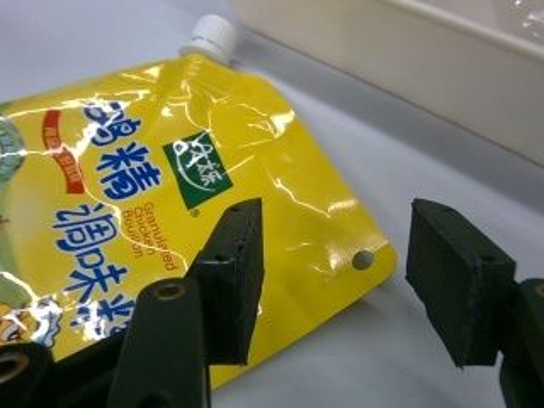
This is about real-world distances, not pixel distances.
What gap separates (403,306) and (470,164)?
0.209 ft

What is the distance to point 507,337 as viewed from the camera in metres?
0.06

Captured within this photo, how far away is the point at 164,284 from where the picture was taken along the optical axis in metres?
0.07

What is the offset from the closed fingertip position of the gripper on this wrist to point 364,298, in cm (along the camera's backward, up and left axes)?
(-0.8, -2.2, -1.2)

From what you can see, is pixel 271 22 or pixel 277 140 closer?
pixel 277 140

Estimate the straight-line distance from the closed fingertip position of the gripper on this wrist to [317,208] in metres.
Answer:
0.02

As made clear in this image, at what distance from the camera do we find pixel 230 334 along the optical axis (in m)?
0.07

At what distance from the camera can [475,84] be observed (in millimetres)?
117

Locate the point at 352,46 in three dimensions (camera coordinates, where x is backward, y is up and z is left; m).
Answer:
(-0.144, 0.063, -0.032)

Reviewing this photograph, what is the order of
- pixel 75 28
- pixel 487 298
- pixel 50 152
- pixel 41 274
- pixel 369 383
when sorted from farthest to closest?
pixel 75 28
pixel 50 152
pixel 41 274
pixel 369 383
pixel 487 298

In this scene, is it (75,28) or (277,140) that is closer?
(277,140)

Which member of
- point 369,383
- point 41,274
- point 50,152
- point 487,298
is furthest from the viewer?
point 50,152

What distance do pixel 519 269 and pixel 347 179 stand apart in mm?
67

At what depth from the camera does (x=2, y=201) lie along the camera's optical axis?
139 millimetres

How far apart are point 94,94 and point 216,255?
0.12 meters

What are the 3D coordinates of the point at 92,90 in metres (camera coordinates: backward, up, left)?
(-0.165, 0.049, 0.076)

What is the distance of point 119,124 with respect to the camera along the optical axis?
0.517ft

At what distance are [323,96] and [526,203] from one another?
0.09 meters

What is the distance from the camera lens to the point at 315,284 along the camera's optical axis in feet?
0.37

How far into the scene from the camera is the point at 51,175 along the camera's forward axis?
14.8cm

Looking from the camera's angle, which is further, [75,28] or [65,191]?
[75,28]

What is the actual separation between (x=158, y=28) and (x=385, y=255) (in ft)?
0.58

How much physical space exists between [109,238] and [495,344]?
123 mm

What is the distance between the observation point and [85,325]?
0.386 feet

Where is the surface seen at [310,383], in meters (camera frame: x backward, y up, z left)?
(-0.109, -0.054, -0.012)

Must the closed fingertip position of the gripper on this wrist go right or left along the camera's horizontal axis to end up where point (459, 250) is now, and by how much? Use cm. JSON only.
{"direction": "right", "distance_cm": 1.8}

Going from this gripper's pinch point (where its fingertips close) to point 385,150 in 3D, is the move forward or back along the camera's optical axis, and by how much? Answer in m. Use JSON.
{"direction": "forward", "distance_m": 0.035}
